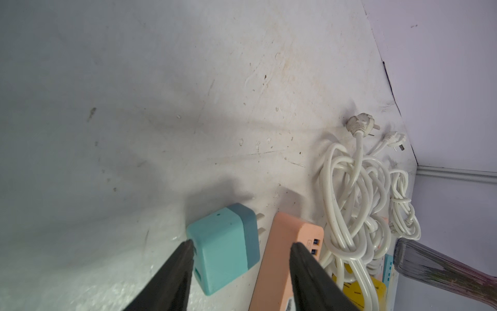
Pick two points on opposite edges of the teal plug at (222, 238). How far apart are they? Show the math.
Physical size ≈ 4.6 cm
Edge pixels: (210, 214), (240, 275)
Apparent size = √((240 − 210)² + (275 − 214)²) = 68 px
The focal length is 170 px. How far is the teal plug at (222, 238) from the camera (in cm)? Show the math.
Distance from the camera = focal length × physical size ÷ apparent size = 170 × 4.6 ÷ 68 = 11.5 cm
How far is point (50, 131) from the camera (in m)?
0.081
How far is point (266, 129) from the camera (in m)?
0.163
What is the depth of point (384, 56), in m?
0.331
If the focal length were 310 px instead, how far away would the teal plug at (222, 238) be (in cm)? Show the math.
Distance from the camera = focal length × physical size ÷ apparent size = 310 × 4.6 ÷ 68 = 21.0 cm
